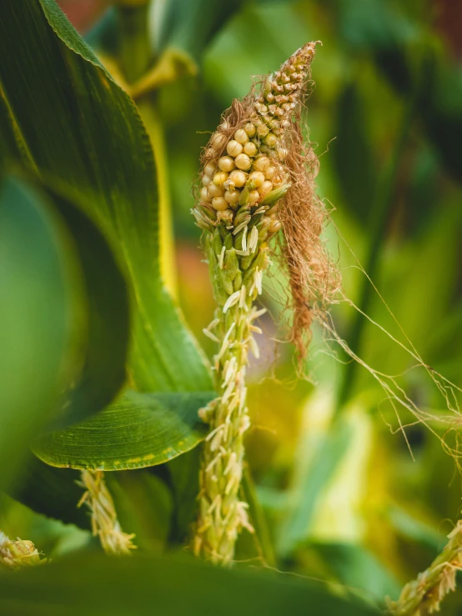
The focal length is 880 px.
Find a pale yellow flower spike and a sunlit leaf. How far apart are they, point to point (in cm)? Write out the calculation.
Pale yellow flower spike: pixel (104, 514), depth ≈ 37.1 cm
Sunlit leaf: pixel (129, 433), depth ≈ 37.2 cm
Offset across the image ≈ 3.6 cm
Depth offset = 37.2 - 37.1 = 0.1 cm
Total distance = √(offset across the image² + depth offset²) = √(3.6² + 0.1²) = 3.6 cm
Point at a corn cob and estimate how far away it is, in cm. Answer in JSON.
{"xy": [238, 276], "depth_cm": 34.8}
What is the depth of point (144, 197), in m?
0.41
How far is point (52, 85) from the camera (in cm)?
37.4
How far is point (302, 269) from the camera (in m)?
0.36
